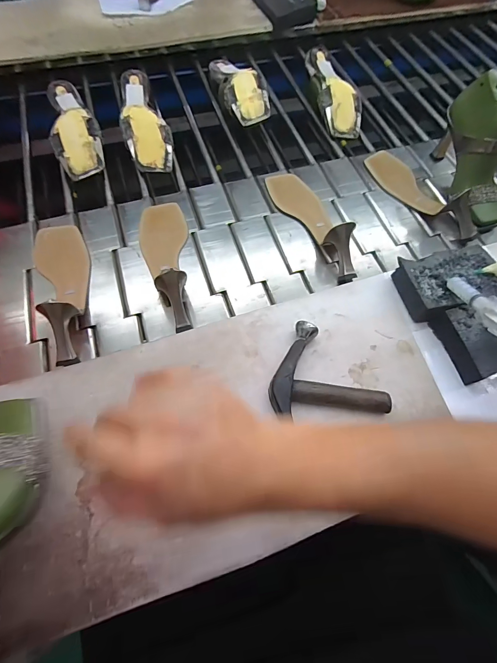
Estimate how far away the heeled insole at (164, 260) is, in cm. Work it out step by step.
Opposite edges: (171, 202), (177, 333)
Real span ≈ 19.6 cm
Apparent span = √((177 − 171)² + (333 − 202)²) = 131 px
Focal length ≈ 340 px
Distance from the camera = focal length × real span ÷ apparent span = 340 × 19.6 ÷ 131 = 50.9 cm
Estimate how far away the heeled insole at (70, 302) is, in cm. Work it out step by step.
Opposite edges: (58, 226), (67, 366)
Real span ≈ 19.6 cm
Apparent span = √((67 − 58)² + (366 − 226)²) = 140 px
Distance from the camera = focal length × real span ÷ apparent span = 340 × 19.6 ÷ 140 = 47.6 cm
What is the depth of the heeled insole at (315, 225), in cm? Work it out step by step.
Opposite edges: (273, 175), (356, 278)
Real span ≈ 21.5 cm
Apparent span = √((356 − 273)² + (278 − 175)²) = 132 px
Distance from the camera = focal length × real span ÷ apparent span = 340 × 21.5 ÷ 132 = 55.4 cm
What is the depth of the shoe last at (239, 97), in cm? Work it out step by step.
Opposite edges: (223, 59), (250, 126)
Real span ≈ 14.4 cm
Apparent span = √((250 − 223)² + (126 − 59)²) = 72 px
Distance from the camera = focal length × real span ÷ apparent span = 340 × 14.4 ÷ 72 = 68.0 cm
